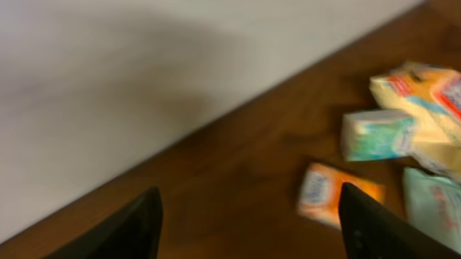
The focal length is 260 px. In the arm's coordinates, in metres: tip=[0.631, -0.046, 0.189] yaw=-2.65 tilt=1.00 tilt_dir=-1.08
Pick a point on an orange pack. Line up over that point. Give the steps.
Orange pack: pixel (325, 179)
Spot straight below the gripper: (246, 253)
Error right in the picture: about 0.081 m
Error up in the picture: about 0.066 m
Picture right, in the arm's axes = (cos(yaw), sin(yaw)) = (cos(-2.65), sin(-2.65)) = (-0.882, -0.472)
Picture up, in the arm's axes = (-sin(yaw), cos(yaw)) = (0.472, -0.882)
Move = error right * picture right + error up * picture up = 0.081 * (-0.882, -0.472) + 0.066 * (0.472, -0.882) = (-0.040, -0.096) m
New position = tip + move = (0.631, -0.046) + (-0.040, -0.096) = (0.591, -0.142) m
Distance to move = sqrt((-0.040)^2 + (-0.096)^2) = 0.104 m
Lined up already (within 0.02 m)? 0.104 >= 0.02, so no
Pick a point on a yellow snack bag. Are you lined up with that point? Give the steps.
Yellow snack bag: pixel (453, 106)
Spot straight below the gripper: (246, 253)
Error right in the picture: about 0.233 m
Error up in the picture: about 0.144 m
Picture right, in the arm's axes = (cos(yaw), sin(yaw)) = (cos(-2.65), sin(-2.65)) = (-0.882, -0.472)
Picture up, in the arm's axes = (-sin(yaw), cos(yaw)) = (0.472, -0.882)
Move = error right * picture right + error up * picture up = 0.233 * (-0.882, -0.472) + 0.144 * (0.472, -0.882) = (-0.138, -0.237) m
New position = tip + move = (0.631, -0.046) + (-0.138, -0.237) = (0.493, -0.283) m
Distance to move = sqrt((-0.138)^2 + (-0.237)^2) = 0.274 m
Lined up (within 0.02 m)? 0.274 >= 0.02, so no
